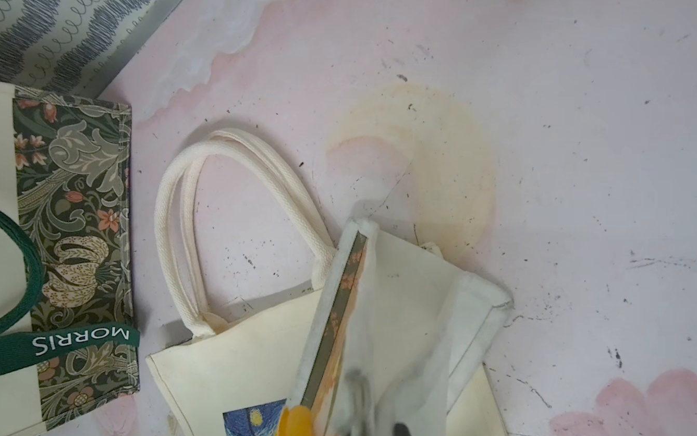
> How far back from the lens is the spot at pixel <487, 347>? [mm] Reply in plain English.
Maybe 255 mm.
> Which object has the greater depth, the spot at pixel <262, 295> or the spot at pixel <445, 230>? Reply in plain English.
the spot at pixel <262, 295>
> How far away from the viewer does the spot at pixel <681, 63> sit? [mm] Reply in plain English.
Somewhere near 203 mm.
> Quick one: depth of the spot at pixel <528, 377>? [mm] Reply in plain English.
About 249 mm.
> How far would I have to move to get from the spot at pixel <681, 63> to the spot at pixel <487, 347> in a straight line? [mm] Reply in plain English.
roughly 206 mm
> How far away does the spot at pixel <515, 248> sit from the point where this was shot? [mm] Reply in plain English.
It's 249 mm away.
